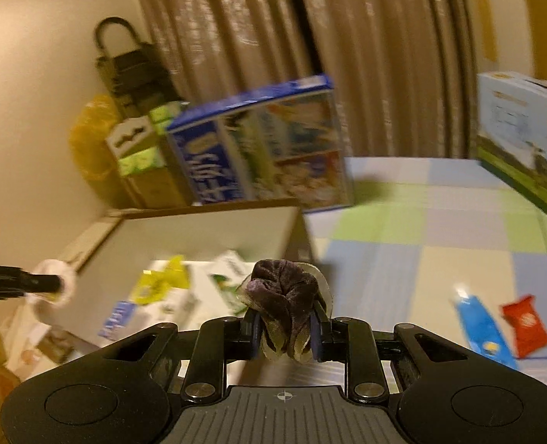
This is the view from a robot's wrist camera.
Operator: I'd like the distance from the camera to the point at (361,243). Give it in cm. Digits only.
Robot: 43.6
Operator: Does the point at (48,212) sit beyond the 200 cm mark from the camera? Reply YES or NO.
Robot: NO
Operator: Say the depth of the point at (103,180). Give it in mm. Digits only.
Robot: 1491
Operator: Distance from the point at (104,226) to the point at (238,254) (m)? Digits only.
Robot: 1.389
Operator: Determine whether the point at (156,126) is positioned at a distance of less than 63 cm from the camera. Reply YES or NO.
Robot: NO
